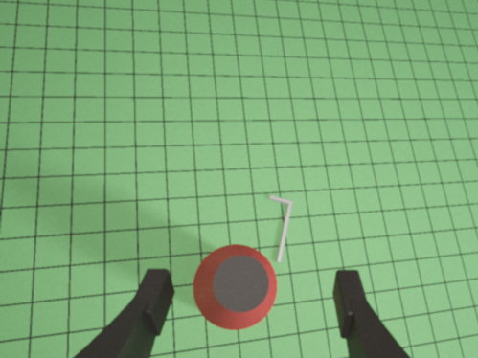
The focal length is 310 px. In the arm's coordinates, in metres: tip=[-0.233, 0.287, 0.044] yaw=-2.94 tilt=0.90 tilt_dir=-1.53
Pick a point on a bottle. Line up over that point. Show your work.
Bottle: pixel (235, 287)
Where the gripper would land if lowered vertically: (244, 284)
Gap right in the image ~ -0.005 m
Gap up in the image ~ -0.002 m
Image right, in the arm's axes = (cos(yaw), sin(yaw)) = (cos(-2.94), sin(-2.94)) = (-0.980, -0.200)
Image up, in the arm's axes = (-sin(yaw), cos(yaw)) = (0.200, -0.980)
Move = gap right * image right + gap up * image up = -0.005 * (-0.980, -0.200) + (-0.002) * (0.200, -0.980) = (0.004, 0.003) m
New position = tip + move = (-0.233, 0.287) + (0.004, 0.003) = (-0.229, 0.290) m
Length of the move = sqrt(0.004**2 + 0.003**2) = 0.005 m
Lined up before the move (within 0.02 m)? 0.005 < 0.02, so yes
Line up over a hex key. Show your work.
Hex key: pixel (284, 225)
Where the gripper would land if lowered vertically: (244, 284)
Gap right in the image ~ 0.050 m
Gap up in the image ~ 0.061 m
Image right, in the arm's axes = (cos(yaw), sin(yaw)) = (cos(-2.94), sin(-2.94)) = (-0.980, -0.200)
Image up, in the arm's axes = (-sin(yaw), cos(yaw)) = (0.200, -0.980)
Move = gap right * image right + gap up * image up = 0.050 * (-0.980, -0.200) + 0.061 * (0.200, -0.980) = (-0.037, -0.070) m
New position = tip + move = (-0.233, 0.287) + (-0.037, -0.070) = (-0.270, 0.217) m
Length of the move = sqrt((-0.037)**2 + (-0.070)**2) = 0.079 m
Lined up before the move (within 0.02 m)? 0.079 >= 0.02, so no
